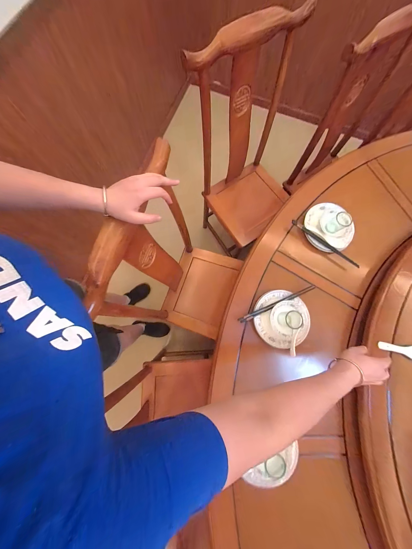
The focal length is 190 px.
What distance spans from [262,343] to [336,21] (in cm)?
193.1

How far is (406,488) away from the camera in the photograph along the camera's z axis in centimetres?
48.4

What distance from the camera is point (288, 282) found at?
0.624 metres

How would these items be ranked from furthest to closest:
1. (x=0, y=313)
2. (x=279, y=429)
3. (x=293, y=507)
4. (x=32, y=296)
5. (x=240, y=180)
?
(x=240, y=180), (x=293, y=507), (x=279, y=429), (x=32, y=296), (x=0, y=313)

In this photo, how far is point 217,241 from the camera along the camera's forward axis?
1323mm

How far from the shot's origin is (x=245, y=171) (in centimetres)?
105.4

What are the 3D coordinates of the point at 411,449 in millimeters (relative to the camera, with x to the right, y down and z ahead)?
(555, 474, 501)

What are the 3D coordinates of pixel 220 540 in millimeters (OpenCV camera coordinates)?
(54, 993, 690)

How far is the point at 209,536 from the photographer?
0.732m

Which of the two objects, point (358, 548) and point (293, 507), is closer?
point (358, 548)

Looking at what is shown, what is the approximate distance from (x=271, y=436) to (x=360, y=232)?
72.9 cm

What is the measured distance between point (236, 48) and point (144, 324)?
1.228 metres

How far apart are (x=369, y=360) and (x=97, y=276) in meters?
0.603

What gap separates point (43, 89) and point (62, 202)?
2.238ft

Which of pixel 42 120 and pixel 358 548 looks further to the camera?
pixel 42 120

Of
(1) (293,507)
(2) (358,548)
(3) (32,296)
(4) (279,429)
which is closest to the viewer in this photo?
(3) (32,296)

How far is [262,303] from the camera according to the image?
1.913 ft

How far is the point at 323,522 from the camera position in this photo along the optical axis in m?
0.545

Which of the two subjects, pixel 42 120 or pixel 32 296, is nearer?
pixel 32 296

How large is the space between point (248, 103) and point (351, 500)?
140.8 cm

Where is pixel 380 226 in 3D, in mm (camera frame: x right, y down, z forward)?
(618, -169, 656)

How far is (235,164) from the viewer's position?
99.2cm

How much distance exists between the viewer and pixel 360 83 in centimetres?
70.1
